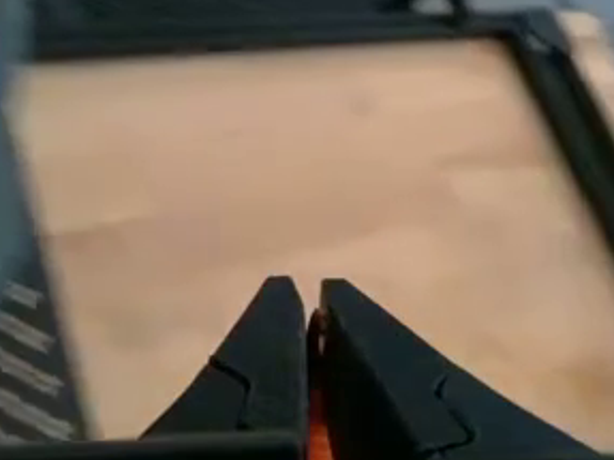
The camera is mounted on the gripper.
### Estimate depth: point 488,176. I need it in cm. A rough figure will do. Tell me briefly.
About 61 cm.

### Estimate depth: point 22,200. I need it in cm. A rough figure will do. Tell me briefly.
About 17 cm.

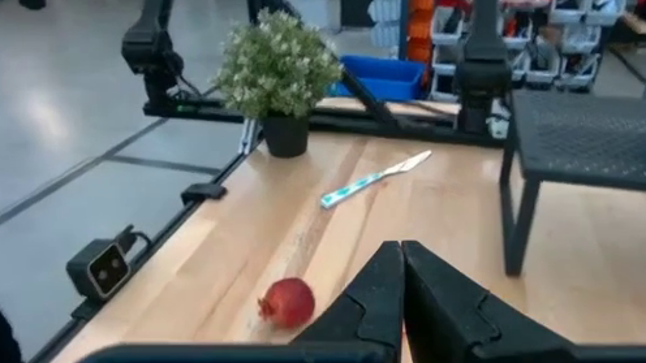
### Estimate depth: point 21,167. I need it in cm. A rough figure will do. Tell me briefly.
About 253 cm.

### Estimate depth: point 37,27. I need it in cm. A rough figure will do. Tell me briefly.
About 560 cm.

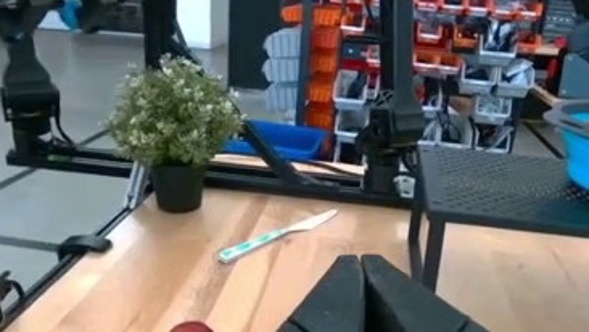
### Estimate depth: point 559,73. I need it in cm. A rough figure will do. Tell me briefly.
About 228 cm.

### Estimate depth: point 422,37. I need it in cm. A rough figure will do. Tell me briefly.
About 238 cm.

